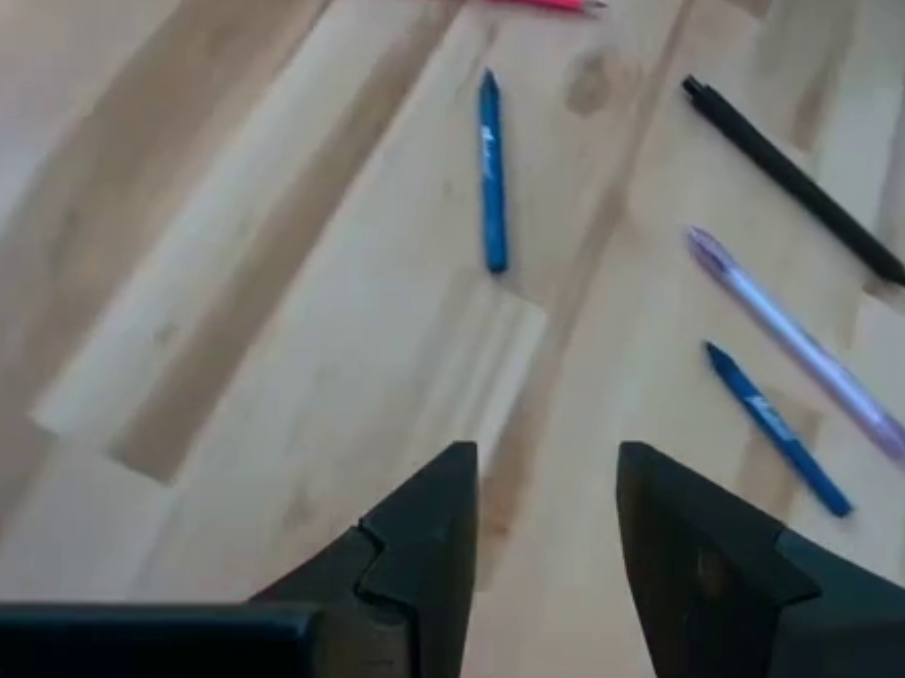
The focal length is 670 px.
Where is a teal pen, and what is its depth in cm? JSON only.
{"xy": [731, 375], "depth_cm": 26.6}
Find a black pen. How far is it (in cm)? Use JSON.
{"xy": [709, 101], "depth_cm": 30.4}
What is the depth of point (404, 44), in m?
0.268
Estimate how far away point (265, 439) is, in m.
0.209
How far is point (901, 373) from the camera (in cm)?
30.2
